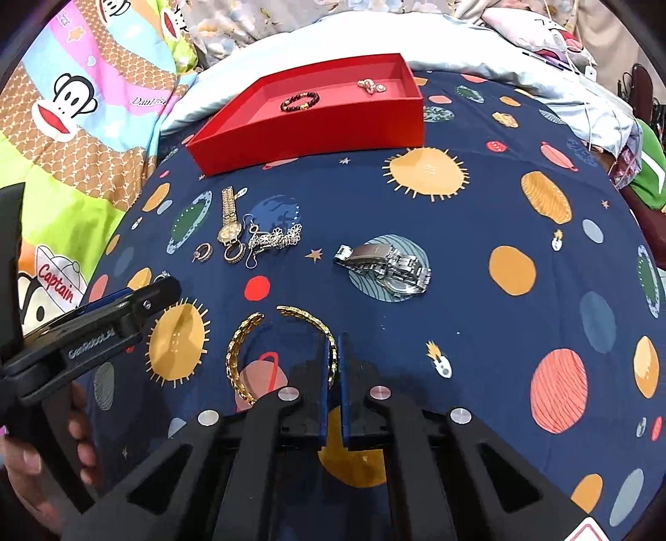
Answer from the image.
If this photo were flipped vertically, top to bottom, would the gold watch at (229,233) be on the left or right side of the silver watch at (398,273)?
left
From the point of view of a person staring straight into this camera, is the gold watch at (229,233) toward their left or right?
right
